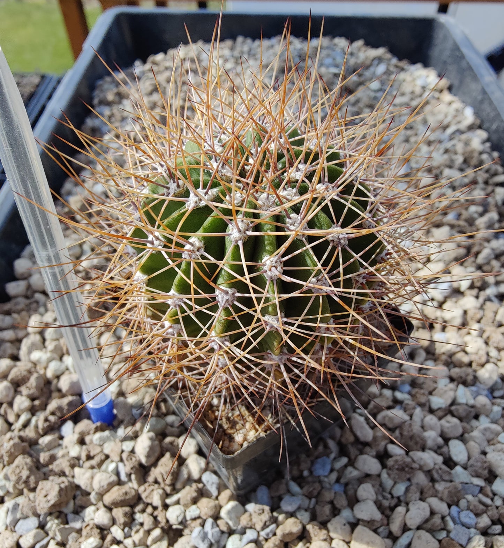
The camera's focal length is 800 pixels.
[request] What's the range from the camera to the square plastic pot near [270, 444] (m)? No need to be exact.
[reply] It's 0.22 m away.
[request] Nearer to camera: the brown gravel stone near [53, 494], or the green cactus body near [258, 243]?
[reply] Pretty sure it's the green cactus body.
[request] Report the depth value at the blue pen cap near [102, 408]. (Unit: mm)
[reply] The depth is 254 mm.
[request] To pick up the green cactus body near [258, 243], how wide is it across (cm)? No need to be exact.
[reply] 6 cm or so.
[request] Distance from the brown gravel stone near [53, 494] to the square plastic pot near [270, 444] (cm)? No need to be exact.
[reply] Just about 7 cm.
